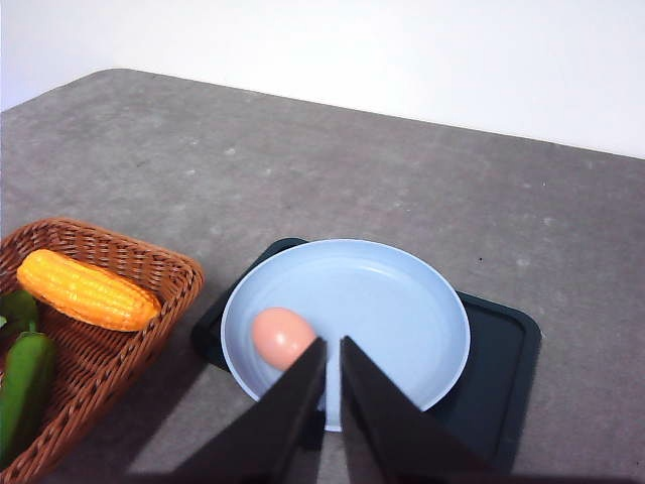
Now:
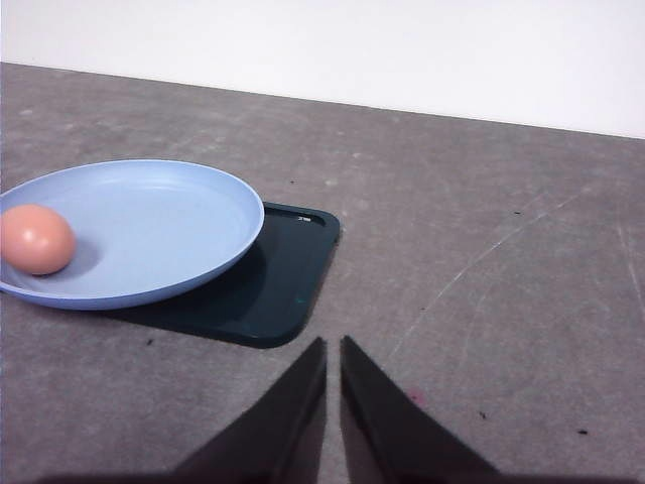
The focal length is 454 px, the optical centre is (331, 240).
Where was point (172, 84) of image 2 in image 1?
[349, 110]
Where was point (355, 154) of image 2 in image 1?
[546, 220]
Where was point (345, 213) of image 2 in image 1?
[542, 310]
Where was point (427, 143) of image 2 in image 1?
[629, 205]
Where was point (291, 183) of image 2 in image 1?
[480, 260]
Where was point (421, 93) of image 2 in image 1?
[623, 134]
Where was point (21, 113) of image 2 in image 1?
[226, 153]
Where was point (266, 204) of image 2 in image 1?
[461, 297]
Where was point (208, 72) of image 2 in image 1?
[385, 100]
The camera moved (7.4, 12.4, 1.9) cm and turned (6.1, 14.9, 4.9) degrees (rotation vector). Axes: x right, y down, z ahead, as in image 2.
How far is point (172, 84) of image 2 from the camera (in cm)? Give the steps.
In image 1: (349, 110)
Lens distortion: small
Corrected for the turn = (349, 110) rotated by (-6.1, -14.9, -4.9) degrees = (221, 162)
Shift in y = 162 - 84 = 78 px
Pixels from centre = 162 - 240 = -78 px
Depth = (focal length * move down - pixels from centre * move ahead) / shift = (454 * 12.4 - (-78) * 1.9) / 78 = (5629.6 - (-148.2)) / 78 = 5777.8 / 78 = 74.1 cm
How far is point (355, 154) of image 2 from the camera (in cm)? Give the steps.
In image 1: (546, 220)
Lens distortion: small
Corrected for the turn = (546, 220) rotated by (-6.1, -14.9, -4.9) degrees = (414, 256)
Shift in y = 256 - 154 = 102 px
Pixels from centre = 256 - 240 = 16 px
Depth = (focal length * move down - pixels from centre * move ahead) / shift = (454 * 12.4 - 16 * 1.9) / 102 = (5629.6 - 30.4) / 102 = 5599.2 / 102 = 54.9 cm
